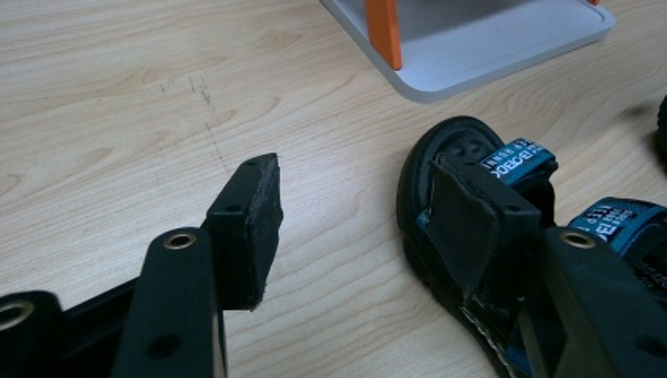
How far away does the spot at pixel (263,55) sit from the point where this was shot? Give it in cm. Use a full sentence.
From where the picture was taken, the spot at pixel (263,55) is about 27.6 centimeters away.
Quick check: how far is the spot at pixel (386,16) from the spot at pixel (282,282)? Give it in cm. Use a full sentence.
The segment joining the spot at pixel (386,16) and the spot at pixel (282,282) has a length of 19.5 centimeters.
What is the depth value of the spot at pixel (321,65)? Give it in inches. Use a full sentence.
The range from the camera to the spot at pixel (321,65) is 10.8 inches.
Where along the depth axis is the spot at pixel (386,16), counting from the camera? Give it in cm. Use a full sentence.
The spot at pixel (386,16) is at a depth of 24.3 centimeters.
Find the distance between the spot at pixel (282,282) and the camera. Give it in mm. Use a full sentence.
The distance from the camera to the spot at pixel (282,282) is 184 millimeters.
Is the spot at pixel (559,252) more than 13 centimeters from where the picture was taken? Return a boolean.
false
